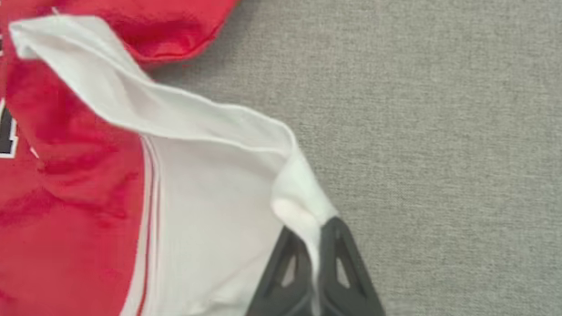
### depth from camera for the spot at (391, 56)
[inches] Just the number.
8.7

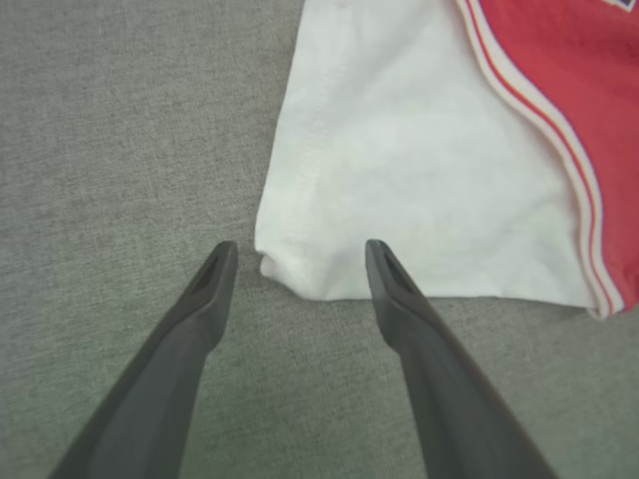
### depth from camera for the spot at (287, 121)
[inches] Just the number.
4.7

